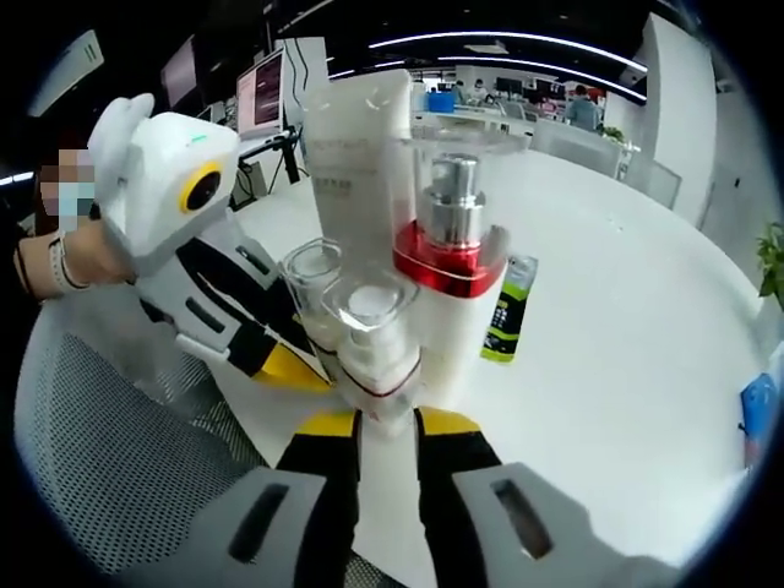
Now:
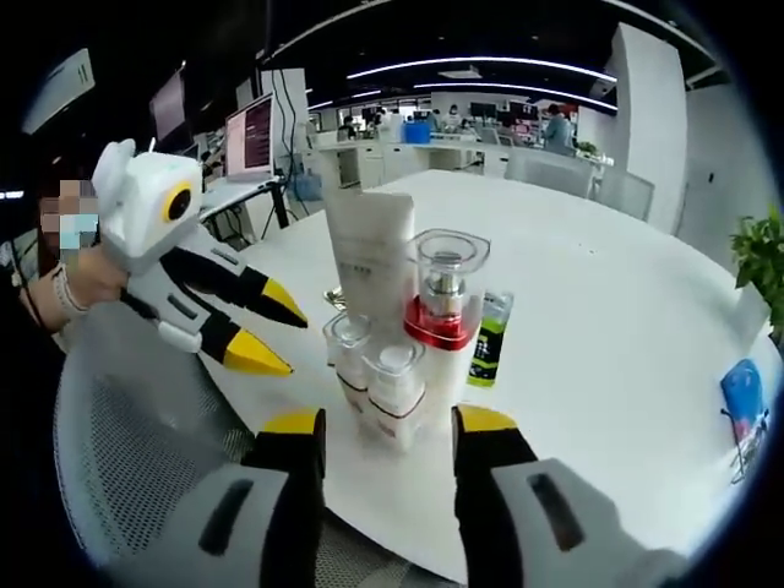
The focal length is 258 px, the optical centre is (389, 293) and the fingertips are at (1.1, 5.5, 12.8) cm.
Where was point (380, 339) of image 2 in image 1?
[354, 277]
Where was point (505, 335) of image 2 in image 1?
[528, 304]
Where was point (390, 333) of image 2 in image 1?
[371, 271]
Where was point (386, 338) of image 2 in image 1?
[363, 276]
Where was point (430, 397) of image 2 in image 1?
[429, 367]
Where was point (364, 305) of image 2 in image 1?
[340, 235]
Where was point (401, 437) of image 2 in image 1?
[385, 423]
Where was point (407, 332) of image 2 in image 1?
[396, 267]
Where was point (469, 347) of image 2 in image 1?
[489, 297]
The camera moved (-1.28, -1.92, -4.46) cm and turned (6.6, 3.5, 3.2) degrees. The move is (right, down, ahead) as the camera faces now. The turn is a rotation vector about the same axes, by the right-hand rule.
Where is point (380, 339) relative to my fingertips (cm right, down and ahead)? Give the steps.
Match in image 1: (354, 277)
Lens distortion: small
Corrected for the turn = (354, 277) rotated by (-6.6, -3.5, -3.2) degrees = (338, 309)
Parallax in x = 338 - 380 = -42 px
Pixels from centre = 338 - 389 = -51 px
Depth = (focal length × move right - pixels from centre × move ahead) / parallax = (258 × (-1.28) - (-51) × (-4.46)) / (-42) = (-330.24 - 227.46) / (-42) = -557.7 / (-42) = 13.3 cm
Right of the camera = (x - centre x) × depth / focal length = (380 - 389) × 13.3 / 258 = -0.5 cm
Down from the camera = (y - centre y) × depth / focal length = (339 - 293) × 13.3 / 258 = 2.4 cm
Offset = (right, down, depth) - fingertips = (-0.5, 2.4, 13.3) - (1.1, 5.5, 12.8) = (-1.6, -3.1, 0.5) cm
Is that point where the fingertips would close? no
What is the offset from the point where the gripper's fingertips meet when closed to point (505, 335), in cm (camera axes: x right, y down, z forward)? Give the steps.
Match in image 1: (528, 304)
Lens distortion: small
Corrected for the turn = (528, 304) rotated by (-6.6, -3.5, -3.2) degrees = (511, 326)
Parallax in y = 326 - 335 = -9 px, too small to triangulate
Estimated depth ≈ 27.9 cm
Right of the camera ≈ 13.6 cm
Down from the camera ≈ 4.9 cm
Offset = (right, down, depth) - fingertips = (13.6, 4.9, 27.9) - (1.1, 5.5, 12.8) = (12.5, -0.6, 15.1) cm
Is that point where the fingertips would close? no
